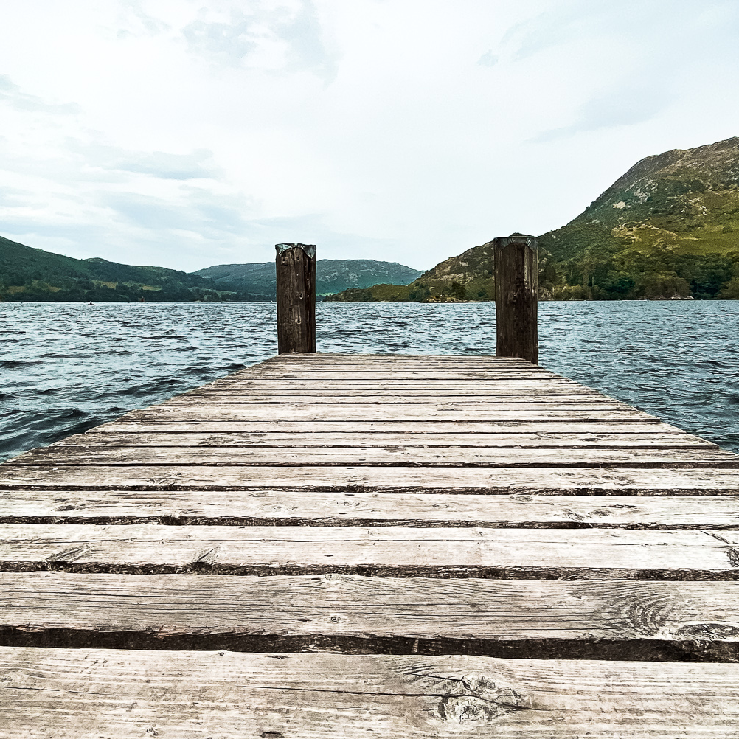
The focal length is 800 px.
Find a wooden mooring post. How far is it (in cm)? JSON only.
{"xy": [517, 296], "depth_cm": 372.4}
